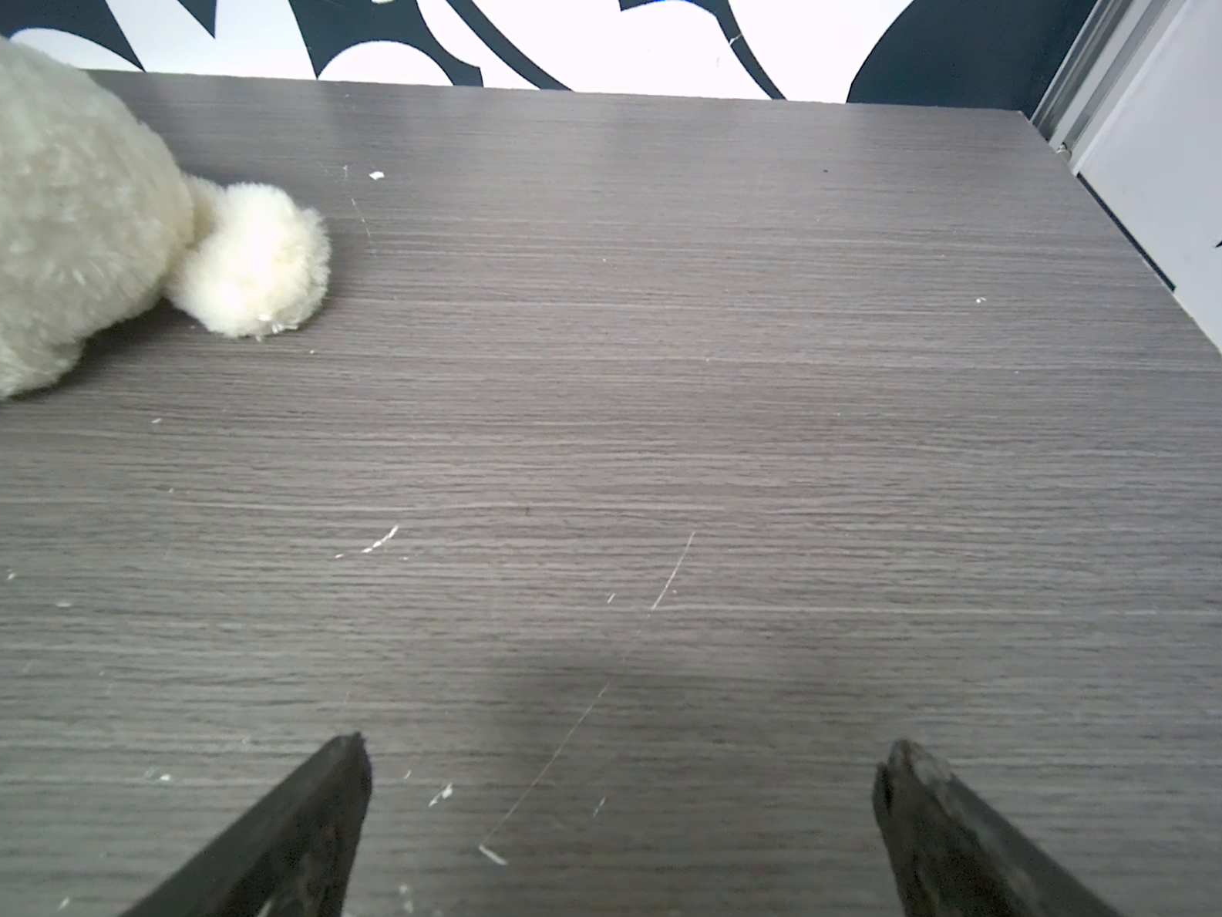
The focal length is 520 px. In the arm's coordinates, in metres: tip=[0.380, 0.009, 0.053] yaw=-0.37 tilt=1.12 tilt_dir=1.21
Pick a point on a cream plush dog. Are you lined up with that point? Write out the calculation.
Cream plush dog: pixel (46, 224)
Going straight down, the gripper lands at: (641, 796)
Offset right in the picture ≈ -0.172 m
Offset up in the picture ≈ 0.122 m
Picture right, in the arm's axes = (cos(yaw), sin(yaw)) = (cos(-0.37), sin(-0.37)) = (0.932, -0.362)
Picture up, in the arm's axes = (-sin(yaw), cos(yaw)) = (0.362, 0.932)
Move = offset right × picture right + offset up × picture up = -0.172 × (0.932, -0.362) + 0.122 × (0.362, 0.932) = (-0.116, 0.176) m
New position = tip + move = (0.380, 0.009) + (-0.116, 0.176) = (0.264, 0.185) m
Length of the move = √((-0.116)² + 0.176²) = 0.211 m
Lined up (within 0.02 m)? 0.211 ≥ 0.02, so no
